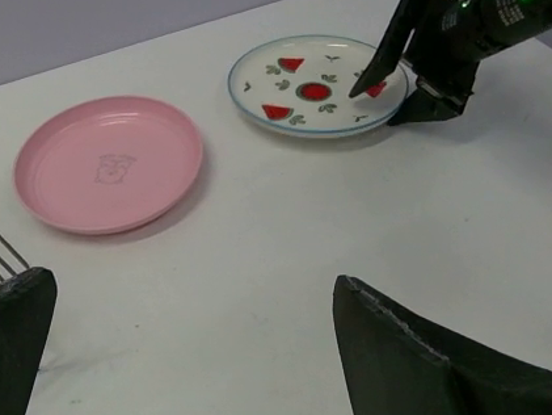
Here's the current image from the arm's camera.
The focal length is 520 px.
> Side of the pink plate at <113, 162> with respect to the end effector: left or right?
Left
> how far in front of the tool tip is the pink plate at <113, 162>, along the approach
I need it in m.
0.327m
